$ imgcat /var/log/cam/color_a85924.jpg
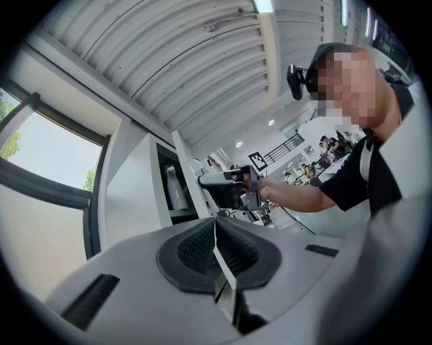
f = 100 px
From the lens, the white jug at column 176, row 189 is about 14.2 in away.
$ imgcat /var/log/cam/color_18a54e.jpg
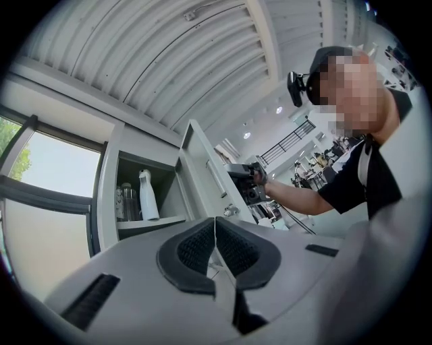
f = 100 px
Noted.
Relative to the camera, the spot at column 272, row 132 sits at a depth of 229.9 in.
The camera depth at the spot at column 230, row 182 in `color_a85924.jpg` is 8.7 in.
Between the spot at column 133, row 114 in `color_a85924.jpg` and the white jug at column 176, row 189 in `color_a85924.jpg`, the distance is 42.9 in.
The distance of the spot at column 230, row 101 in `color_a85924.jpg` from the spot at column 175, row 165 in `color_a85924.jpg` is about 60.8 in.
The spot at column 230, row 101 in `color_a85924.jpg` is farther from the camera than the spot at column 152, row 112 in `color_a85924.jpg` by 13.9 in.
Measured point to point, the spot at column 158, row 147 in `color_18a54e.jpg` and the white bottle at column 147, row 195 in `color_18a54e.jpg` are 41.7 in apart.
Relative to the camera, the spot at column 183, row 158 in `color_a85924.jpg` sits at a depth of 8.8 in.
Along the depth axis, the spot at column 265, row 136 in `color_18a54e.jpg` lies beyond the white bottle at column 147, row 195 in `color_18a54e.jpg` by 228.8 in.
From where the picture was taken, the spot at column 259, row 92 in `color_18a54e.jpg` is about 52.0 in away.
